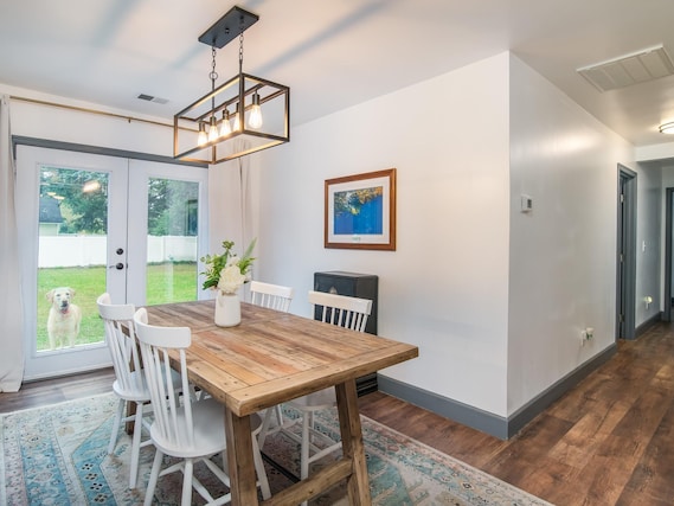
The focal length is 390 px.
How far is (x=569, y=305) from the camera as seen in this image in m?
3.35

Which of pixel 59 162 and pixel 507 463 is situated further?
pixel 59 162

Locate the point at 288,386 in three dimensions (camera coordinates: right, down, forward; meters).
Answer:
(-0.16, 0.45, 1.30)

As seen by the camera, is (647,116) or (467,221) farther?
(647,116)

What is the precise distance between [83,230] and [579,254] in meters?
4.47

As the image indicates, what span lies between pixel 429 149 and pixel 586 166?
1.74m

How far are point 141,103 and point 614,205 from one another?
4911 millimetres

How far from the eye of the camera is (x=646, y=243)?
553 cm

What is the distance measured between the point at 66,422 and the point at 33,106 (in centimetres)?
258

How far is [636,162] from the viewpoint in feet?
16.5

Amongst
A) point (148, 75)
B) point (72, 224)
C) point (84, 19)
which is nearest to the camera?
point (84, 19)

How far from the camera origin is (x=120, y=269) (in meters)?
3.68

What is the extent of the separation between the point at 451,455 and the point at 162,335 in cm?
180

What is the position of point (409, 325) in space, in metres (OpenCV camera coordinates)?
(0.56, 0.56, 3.08)

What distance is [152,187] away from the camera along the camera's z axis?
389 cm

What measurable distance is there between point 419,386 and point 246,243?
2.42 m

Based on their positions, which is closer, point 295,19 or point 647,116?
point 295,19

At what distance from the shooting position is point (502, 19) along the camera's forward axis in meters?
2.17

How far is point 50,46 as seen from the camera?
245 cm

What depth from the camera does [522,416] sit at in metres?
2.68

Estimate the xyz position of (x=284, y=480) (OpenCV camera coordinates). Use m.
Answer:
(-0.27, 1.18, 2.01)

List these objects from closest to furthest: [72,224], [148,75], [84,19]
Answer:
[84,19] → [148,75] → [72,224]

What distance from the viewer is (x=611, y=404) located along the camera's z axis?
10.2ft
